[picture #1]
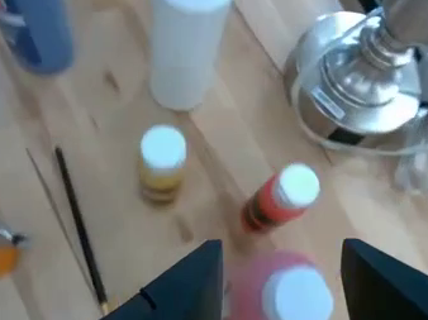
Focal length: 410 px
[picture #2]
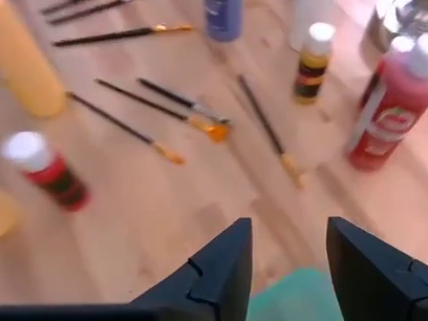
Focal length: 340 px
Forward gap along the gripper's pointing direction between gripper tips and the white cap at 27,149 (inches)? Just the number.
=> 6.2
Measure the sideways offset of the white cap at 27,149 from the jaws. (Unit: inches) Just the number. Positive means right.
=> -7.7
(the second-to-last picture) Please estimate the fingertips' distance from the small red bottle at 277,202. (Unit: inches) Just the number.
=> 6.3
